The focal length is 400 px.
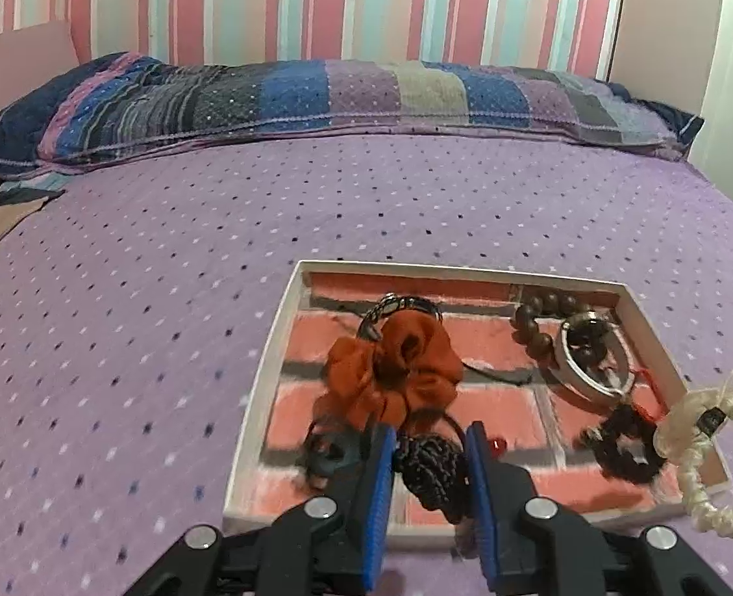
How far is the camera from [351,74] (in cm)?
86.8

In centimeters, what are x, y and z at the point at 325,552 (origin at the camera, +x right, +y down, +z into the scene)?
(-1.0, 4.9, 6.7)

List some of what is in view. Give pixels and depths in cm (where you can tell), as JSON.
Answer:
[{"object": "white tray", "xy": [262, 396], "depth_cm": 26.4}, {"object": "orange scrunchie", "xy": [392, 370], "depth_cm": 27.5}, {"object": "purple dotted bedspread", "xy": [103, 357], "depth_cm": 32.4}, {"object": "striped pillow", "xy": [324, 97], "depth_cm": 84.2}, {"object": "black braided cord", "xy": [431, 474]}, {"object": "wooden bead bracelet", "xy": [535, 324]}]

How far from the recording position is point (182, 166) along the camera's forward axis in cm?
74.5

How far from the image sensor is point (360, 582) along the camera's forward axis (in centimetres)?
6.1

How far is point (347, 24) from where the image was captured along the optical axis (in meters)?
1.24

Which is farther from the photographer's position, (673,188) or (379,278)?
(673,188)

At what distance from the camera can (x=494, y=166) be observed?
712mm

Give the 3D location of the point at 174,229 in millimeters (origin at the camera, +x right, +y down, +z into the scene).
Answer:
(-273, -98, 515)

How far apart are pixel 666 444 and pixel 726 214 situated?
920 mm

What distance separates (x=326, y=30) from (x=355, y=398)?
4.821 feet

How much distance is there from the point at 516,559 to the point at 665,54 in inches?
65.06

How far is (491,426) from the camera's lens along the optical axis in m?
0.27

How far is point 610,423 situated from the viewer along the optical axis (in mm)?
241

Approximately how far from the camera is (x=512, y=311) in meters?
0.37

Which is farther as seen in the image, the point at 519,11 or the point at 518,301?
the point at 519,11

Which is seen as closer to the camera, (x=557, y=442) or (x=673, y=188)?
(x=557, y=442)

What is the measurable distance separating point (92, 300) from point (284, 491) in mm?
341
